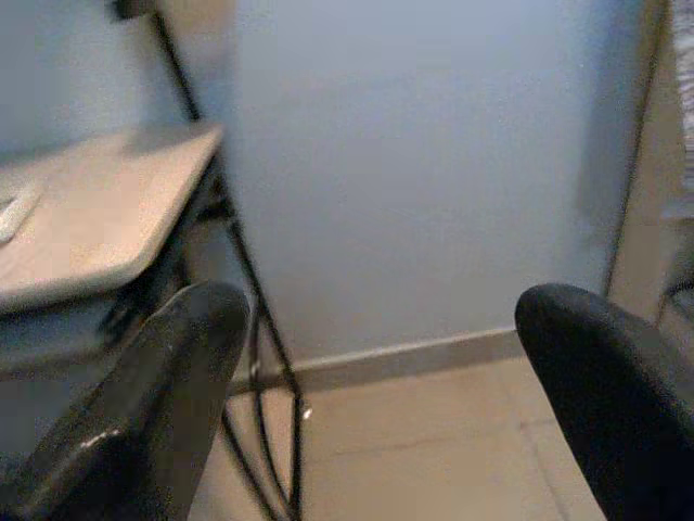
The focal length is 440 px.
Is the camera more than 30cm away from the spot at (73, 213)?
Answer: Yep.
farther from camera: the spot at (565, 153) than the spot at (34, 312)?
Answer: Yep.
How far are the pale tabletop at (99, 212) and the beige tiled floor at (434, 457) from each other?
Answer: 78cm.
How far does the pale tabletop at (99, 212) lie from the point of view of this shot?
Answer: 47cm.
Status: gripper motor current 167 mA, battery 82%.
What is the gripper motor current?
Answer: 167 mA
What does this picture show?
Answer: Two dark gripper fingers are in front of a pale blue wall and a tiled floor, with a pale-topped piece of furniture with a black metal frame on the left.
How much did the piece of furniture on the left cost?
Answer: The photo can't show what it cost, so I can't tell.
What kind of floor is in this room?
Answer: Beige tiles
